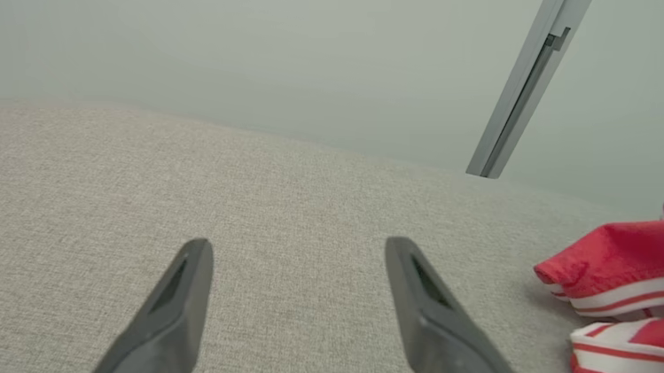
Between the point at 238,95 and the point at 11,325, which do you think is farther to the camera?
the point at 238,95

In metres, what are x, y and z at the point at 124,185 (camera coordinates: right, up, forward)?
(-0.141, 0.000, 0.291)

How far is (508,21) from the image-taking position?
0.637 m

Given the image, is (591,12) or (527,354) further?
(591,12)

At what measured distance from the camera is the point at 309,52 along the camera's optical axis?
0.658m

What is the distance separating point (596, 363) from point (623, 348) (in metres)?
0.015

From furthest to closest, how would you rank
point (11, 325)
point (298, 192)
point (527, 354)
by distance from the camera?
1. point (298, 192)
2. point (527, 354)
3. point (11, 325)

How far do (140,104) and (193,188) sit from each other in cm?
46.5

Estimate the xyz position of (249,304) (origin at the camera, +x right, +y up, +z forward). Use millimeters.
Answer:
(-42, -61, 224)

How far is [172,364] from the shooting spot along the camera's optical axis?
0.076m

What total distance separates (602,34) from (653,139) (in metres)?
0.207

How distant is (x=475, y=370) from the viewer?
0.067 meters

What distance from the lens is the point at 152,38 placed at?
646 millimetres

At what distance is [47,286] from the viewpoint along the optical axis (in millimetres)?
207

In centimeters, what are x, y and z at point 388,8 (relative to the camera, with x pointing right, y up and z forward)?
(8.0, 25.1, 62.8)

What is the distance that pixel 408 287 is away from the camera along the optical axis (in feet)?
0.280

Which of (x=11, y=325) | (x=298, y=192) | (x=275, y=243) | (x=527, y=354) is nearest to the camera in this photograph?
(x=11, y=325)

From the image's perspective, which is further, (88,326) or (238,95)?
(238,95)

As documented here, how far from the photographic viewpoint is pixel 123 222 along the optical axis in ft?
0.847

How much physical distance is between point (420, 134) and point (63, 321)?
0.613 meters

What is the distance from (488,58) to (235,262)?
55.6 cm

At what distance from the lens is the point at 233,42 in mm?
651

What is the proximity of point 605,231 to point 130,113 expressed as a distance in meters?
0.401
